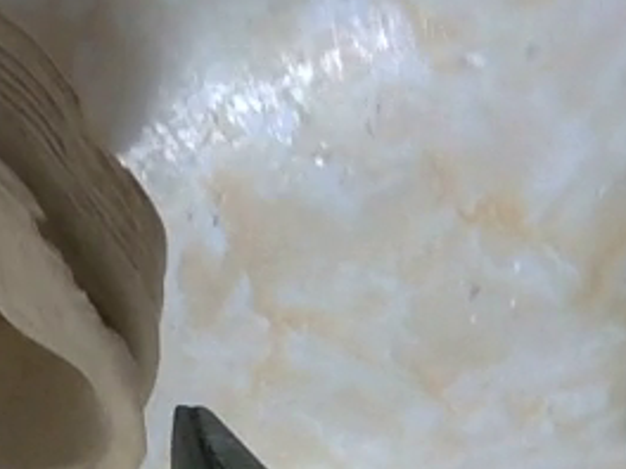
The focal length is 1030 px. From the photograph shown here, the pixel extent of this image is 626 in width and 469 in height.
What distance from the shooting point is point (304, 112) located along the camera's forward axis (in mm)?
242

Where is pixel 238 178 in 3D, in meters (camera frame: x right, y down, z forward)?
(-0.019, -0.013, 0.251)

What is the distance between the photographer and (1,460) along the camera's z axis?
19.0cm

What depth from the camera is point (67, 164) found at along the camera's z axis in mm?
165

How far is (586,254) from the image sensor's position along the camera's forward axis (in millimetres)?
277

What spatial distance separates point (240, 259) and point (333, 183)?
0.031 metres

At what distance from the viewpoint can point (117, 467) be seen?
186 mm

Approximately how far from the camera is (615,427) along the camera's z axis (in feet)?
1.043

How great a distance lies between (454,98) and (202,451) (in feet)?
0.469

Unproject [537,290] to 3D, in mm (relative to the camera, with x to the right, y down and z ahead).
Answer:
(55, 15, 282)

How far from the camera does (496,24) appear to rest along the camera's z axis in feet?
0.770

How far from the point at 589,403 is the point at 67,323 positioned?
0.191 metres

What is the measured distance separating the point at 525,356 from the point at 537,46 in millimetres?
94

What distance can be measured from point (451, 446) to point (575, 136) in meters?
0.107

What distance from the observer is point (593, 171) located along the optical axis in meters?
0.261

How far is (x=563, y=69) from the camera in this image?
0.798ft

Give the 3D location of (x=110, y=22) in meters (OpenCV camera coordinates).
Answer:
(-0.044, -0.046, 0.223)
